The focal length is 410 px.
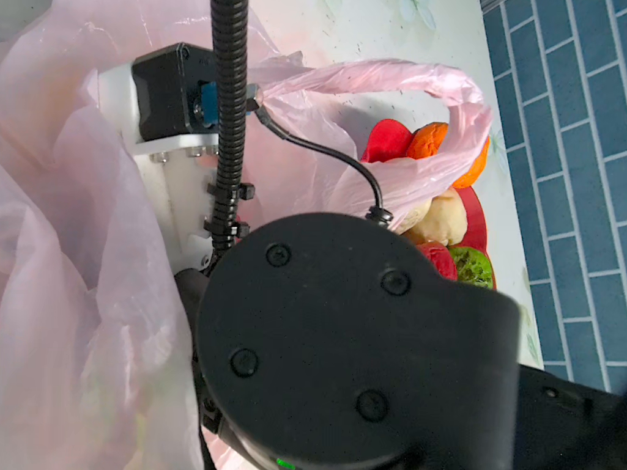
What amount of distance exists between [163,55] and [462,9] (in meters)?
0.73

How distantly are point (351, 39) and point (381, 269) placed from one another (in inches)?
19.31

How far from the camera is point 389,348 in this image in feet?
0.29

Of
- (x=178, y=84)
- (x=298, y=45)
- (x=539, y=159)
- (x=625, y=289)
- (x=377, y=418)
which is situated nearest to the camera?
(x=377, y=418)

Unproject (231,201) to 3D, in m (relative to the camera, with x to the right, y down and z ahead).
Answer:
(-0.031, -0.011, 0.149)

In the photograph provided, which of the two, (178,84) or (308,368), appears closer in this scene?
(308,368)

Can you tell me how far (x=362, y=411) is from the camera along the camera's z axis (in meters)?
0.08

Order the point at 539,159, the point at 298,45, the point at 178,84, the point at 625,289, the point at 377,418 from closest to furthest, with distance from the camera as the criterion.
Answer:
the point at 377,418 < the point at 178,84 < the point at 298,45 < the point at 625,289 < the point at 539,159

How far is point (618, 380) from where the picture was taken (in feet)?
2.38

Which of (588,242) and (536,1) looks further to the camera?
(536,1)

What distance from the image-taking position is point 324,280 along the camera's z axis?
9.4 cm

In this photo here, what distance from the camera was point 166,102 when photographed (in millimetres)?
153

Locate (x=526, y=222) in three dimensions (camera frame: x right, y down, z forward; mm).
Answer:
(327, -11, 818)

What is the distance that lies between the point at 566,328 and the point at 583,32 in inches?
16.33

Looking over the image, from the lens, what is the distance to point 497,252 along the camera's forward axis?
0.70m

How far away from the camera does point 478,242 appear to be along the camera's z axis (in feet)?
1.73

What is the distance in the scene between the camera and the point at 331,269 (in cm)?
9.6

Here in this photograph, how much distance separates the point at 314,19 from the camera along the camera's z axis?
1.617ft

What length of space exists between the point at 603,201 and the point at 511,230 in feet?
0.39

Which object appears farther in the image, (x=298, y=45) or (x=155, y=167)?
(x=298, y=45)

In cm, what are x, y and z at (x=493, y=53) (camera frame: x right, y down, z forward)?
(28.5, -28.7, 87.7)

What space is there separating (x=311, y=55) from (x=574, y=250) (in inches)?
20.64

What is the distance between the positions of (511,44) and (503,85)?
60 mm
